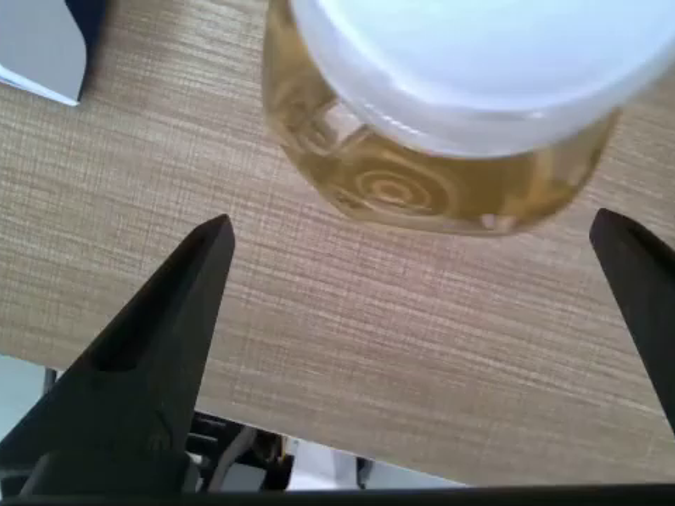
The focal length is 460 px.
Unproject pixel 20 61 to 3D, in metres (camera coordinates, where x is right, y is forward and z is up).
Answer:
(-0.115, 0.176, 0.070)

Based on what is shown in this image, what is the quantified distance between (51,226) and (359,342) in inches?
6.11

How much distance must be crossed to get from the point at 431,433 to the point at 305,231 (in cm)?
11.3

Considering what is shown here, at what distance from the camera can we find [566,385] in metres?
0.205

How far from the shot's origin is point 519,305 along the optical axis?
204mm

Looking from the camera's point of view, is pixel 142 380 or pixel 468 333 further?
pixel 468 333

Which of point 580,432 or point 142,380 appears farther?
point 580,432

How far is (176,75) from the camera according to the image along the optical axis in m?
0.212

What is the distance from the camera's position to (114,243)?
0.737 ft

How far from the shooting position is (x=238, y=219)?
216mm

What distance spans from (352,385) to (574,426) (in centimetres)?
10.6

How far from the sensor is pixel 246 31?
20.7cm

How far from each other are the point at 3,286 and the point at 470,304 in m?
0.223

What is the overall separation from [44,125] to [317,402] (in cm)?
18.1

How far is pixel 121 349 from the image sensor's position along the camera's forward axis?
0.079 meters

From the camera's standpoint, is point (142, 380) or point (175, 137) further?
point (175, 137)

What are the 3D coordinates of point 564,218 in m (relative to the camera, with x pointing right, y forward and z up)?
(0.101, 0.197, 0.015)

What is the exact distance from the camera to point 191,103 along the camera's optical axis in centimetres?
21.3

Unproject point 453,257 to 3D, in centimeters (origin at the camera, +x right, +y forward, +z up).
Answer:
(5.3, 20.5, -0.2)

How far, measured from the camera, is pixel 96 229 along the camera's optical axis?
0.225 m

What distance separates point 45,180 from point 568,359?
0.257 meters
